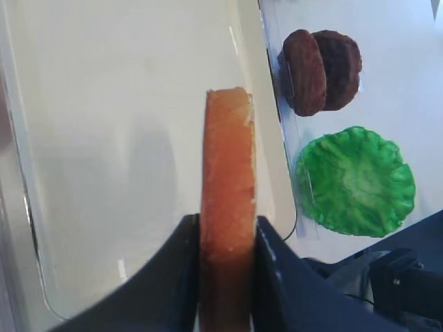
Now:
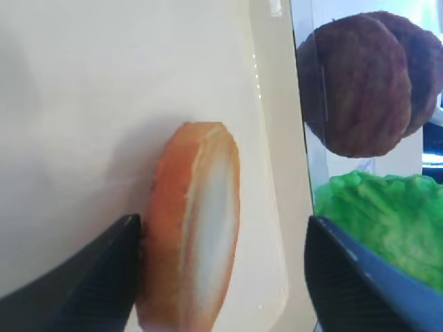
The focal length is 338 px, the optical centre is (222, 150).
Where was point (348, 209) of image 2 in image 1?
[320, 161]
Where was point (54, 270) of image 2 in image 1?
on the gripper
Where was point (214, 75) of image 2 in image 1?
[218, 63]
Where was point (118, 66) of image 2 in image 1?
[166, 51]
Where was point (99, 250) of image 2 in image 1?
on the gripper
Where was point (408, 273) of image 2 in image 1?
[362, 204]
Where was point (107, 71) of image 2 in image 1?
[161, 53]
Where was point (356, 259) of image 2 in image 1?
on the gripper
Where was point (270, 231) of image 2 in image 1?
[258, 165]
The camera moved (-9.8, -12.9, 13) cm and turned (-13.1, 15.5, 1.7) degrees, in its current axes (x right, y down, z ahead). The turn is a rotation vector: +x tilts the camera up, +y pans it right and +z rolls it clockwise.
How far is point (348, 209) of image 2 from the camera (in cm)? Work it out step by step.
Same point in image 1: (320, 161)
Lens distortion: small
Corrected for the turn = (320, 161) rotated by (13.1, -15.5, -1.7) degrees = (226, 82)
Disparity in y = 82 − 209 = -127 px
Pixels from centre = 82 − 150 = -68 px
Depth = (focal length × move down − pixels from centre × move ahead) / disparity = (338 × (-12.9) − (-68) × 13) / (-127) = (-4360.2 − (-884)) / (-127) = -3476.2 / (-127) = 27.4 cm
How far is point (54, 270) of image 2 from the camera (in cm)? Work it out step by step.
Same point in image 1: it moves with the camera, so can't triangulate
Estimated depth ≈ 8.1 cm
